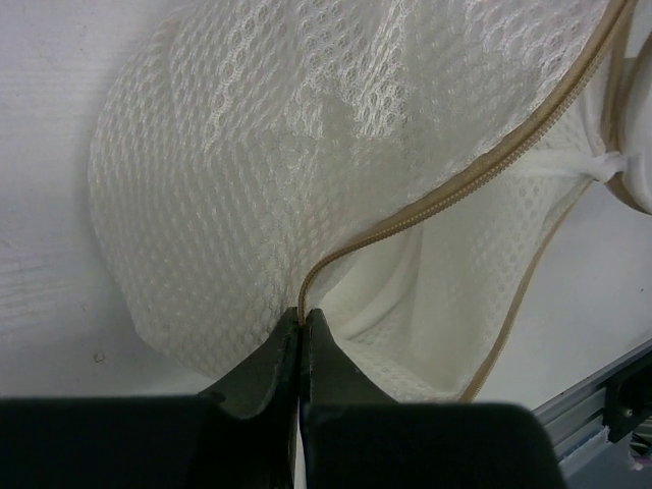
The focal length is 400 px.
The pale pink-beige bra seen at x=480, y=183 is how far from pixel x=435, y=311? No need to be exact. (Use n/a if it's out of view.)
n/a
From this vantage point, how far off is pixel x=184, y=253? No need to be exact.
6in
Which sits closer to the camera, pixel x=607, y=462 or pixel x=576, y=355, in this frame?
pixel x=576, y=355
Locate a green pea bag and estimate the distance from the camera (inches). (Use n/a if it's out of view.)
n/a
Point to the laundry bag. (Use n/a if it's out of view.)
x=255, y=153
